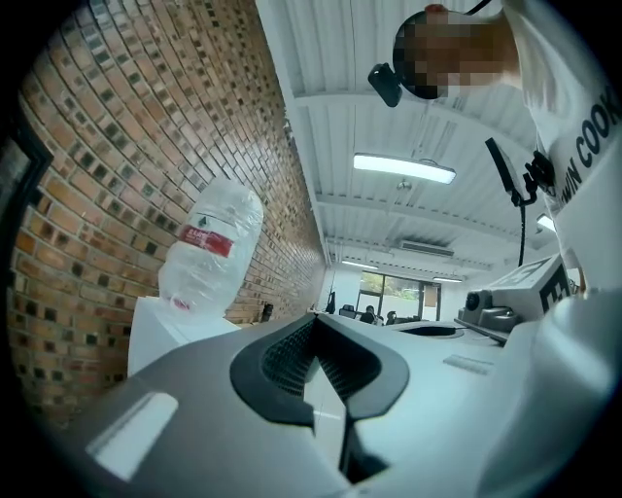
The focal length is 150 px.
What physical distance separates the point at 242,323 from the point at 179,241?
990 mm

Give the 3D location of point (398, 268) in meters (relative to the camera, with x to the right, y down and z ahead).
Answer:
(2.813, 0.726, 4.379)

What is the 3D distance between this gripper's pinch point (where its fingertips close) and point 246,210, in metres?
0.428

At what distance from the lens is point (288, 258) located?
5.852 feet

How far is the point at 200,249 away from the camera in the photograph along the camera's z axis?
33.9 cm

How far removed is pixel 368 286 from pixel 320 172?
3750mm

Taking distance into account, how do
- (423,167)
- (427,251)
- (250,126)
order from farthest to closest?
(427,251) → (423,167) → (250,126)

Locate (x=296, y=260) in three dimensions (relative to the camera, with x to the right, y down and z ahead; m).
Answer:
(-0.233, 0.196, 2.124)

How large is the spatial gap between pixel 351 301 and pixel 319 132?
435.6 cm

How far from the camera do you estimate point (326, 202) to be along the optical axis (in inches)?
102.55

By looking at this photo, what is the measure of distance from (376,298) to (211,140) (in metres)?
5.073

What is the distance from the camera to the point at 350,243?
379.7 centimetres

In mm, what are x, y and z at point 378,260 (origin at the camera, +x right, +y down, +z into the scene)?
(2066, 422, 4386)

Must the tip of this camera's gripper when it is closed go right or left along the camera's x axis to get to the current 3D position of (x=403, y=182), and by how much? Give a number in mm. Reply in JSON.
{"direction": "right", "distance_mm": 1136}

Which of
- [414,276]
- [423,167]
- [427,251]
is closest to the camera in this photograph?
[423,167]

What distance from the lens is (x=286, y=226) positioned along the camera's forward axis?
5.184 feet

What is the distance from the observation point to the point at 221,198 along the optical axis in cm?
38.6

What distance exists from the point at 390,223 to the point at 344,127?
2.127 meters

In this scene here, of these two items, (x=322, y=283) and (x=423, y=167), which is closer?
(x=423, y=167)

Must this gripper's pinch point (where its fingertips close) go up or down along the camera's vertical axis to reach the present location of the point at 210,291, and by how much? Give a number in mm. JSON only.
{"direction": "down", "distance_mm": 68}

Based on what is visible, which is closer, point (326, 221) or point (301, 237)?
point (301, 237)

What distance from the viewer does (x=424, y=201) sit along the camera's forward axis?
6.882 ft

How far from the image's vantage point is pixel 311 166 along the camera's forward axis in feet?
7.012

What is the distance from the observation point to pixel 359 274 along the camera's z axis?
4527 millimetres

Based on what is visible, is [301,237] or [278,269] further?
[301,237]

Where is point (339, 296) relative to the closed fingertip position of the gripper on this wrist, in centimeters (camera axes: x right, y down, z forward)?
(83.6, 150.5, 434.3)

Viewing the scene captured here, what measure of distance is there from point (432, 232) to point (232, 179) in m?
3.688
